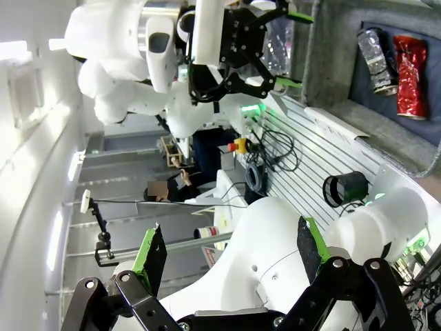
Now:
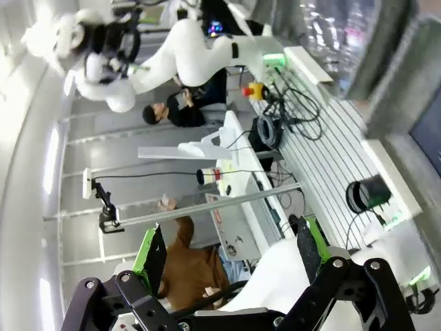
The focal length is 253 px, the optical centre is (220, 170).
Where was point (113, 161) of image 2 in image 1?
[116, 244]
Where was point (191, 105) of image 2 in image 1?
[189, 184]
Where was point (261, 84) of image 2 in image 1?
[244, 139]
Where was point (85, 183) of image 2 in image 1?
[84, 200]
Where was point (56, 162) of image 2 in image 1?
[60, 242]
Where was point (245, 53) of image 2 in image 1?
[225, 108]
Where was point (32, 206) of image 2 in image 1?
[33, 277]
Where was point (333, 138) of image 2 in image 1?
[309, 160]
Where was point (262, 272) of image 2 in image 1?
[238, 236]
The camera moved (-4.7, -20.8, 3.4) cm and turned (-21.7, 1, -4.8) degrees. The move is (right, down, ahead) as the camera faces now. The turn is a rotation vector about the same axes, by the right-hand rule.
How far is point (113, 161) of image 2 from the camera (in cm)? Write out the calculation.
Same point in image 1: (116, 244)
Lens distortion: too large to triangulate
Depth ≈ 304.2 cm
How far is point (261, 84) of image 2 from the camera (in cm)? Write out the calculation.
Same point in image 1: (244, 139)
Lens distortion: too large to triangulate
Depth ≈ 101.9 cm
